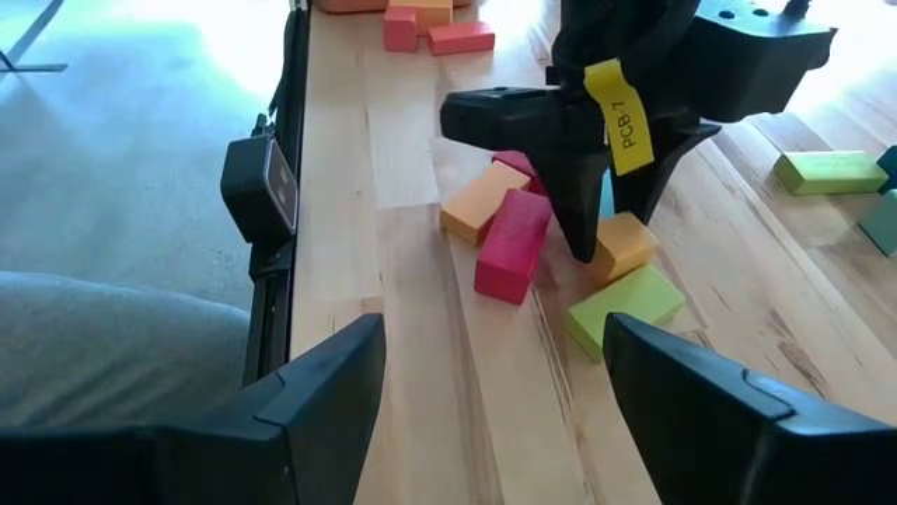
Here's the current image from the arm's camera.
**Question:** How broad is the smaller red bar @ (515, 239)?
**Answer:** about 2.9 cm

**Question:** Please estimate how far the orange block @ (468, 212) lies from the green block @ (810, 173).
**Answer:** about 23.7 cm

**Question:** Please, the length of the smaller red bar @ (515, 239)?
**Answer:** about 6.6 cm

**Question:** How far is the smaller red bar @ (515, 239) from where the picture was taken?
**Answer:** about 25.2 cm

